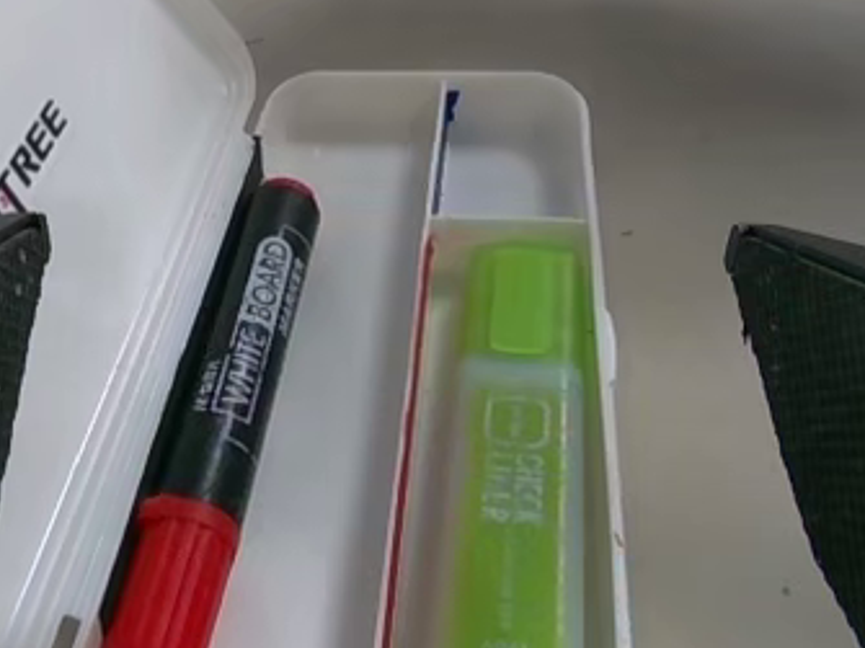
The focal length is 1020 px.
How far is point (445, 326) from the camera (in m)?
0.223
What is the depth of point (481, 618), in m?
0.166
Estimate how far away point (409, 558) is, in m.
0.182
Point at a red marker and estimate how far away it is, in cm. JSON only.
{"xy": [156, 646], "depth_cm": 16.5}
